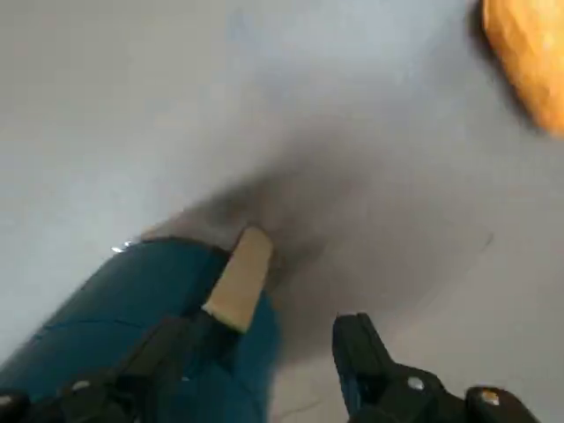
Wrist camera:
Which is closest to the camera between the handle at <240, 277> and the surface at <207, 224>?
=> The handle at <240, 277>.
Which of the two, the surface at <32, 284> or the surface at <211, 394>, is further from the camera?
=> The surface at <32, 284>.
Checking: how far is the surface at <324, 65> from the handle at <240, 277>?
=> Around 19.2 cm.
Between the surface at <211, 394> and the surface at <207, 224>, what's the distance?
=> Around 17.3 cm.
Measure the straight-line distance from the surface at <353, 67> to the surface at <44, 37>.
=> Around 27.5 cm.
